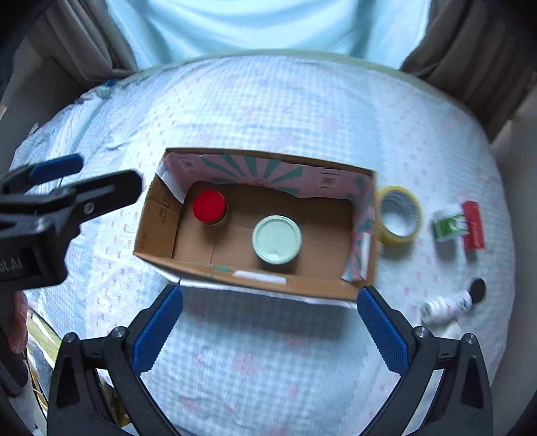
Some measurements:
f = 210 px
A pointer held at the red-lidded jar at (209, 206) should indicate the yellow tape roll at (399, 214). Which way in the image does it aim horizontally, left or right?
right

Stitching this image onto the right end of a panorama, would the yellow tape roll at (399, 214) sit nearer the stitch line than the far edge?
no

